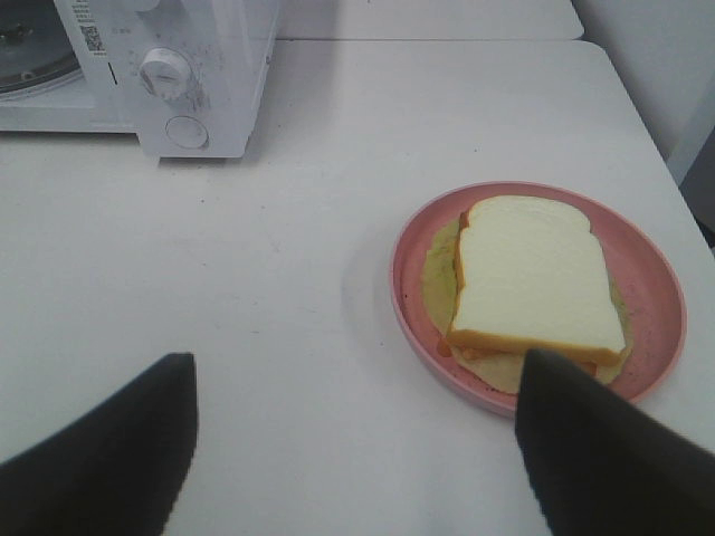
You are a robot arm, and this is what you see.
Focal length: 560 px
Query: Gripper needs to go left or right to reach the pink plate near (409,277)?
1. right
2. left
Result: 1.
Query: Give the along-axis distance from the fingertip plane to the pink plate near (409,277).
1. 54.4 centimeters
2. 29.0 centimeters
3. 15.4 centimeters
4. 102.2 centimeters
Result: 2.
